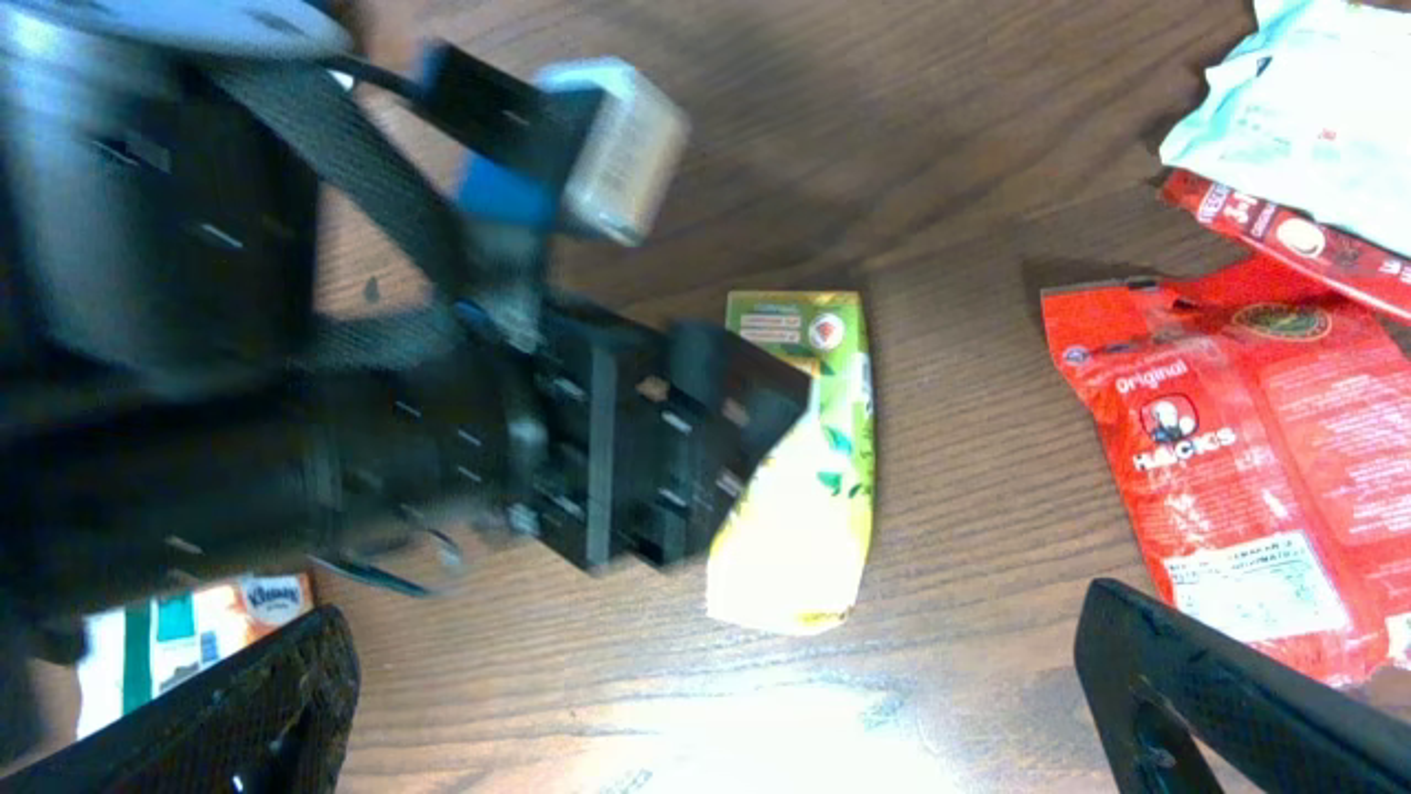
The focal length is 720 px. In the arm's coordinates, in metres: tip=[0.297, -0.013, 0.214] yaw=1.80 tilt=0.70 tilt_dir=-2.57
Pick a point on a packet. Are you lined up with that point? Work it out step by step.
Packet: pixel (1237, 373)
Spot straight below the gripper: (841, 588)
Offset right in the image ~ 0.143 m
Offset up in the image ~ 0.075 m
Image right, in the arm's axes = (cos(yaw), sin(yaw)) = (cos(1.80), sin(1.80)) = (-0.227, 0.974)
Image up, in the arm's axes = (-sin(yaw), cos(yaw)) = (-0.974, -0.227)
Move = offset right * image right + offset up * image up = 0.143 * (-0.227, 0.974) + 0.075 * (-0.974, -0.227) = (-0.106, 0.122) m
New position = tip + move = (0.297, -0.013) + (-0.106, 0.122) = (0.191, 0.109) m
Distance to move = sqrt((-0.106)**2 + 0.122**2) = 0.162 m
Lined up (within 0.02 m)? 0.162 >= 0.02, so no
